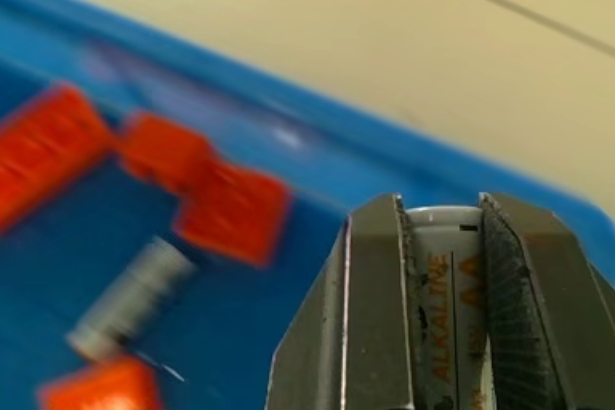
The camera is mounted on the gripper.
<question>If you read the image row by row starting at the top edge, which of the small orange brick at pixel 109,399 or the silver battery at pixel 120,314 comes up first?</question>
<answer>the silver battery</answer>
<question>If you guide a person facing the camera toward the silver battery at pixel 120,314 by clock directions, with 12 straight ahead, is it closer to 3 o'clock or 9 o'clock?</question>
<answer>3 o'clock</answer>
